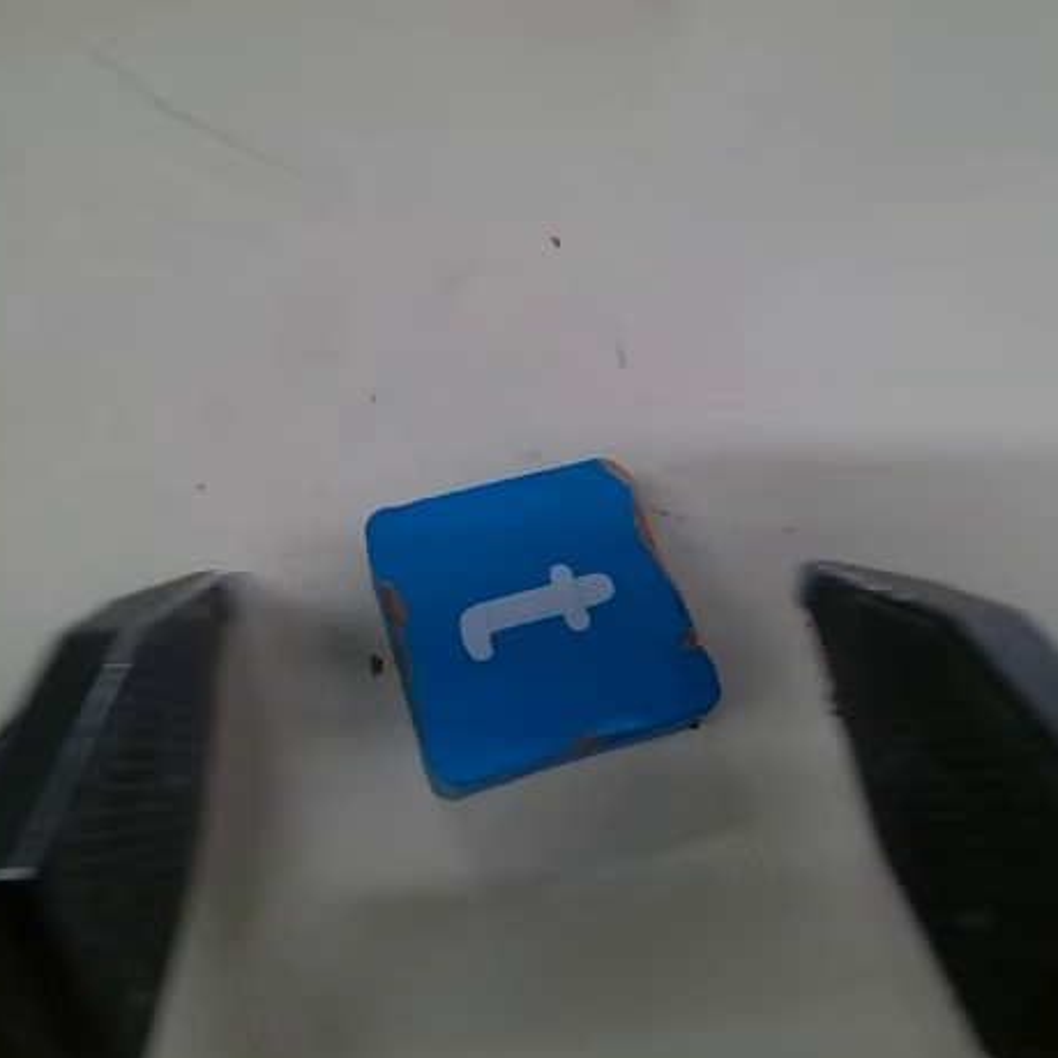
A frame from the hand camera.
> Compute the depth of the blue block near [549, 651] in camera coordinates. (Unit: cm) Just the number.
9.8
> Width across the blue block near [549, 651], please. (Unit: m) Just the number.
0.032
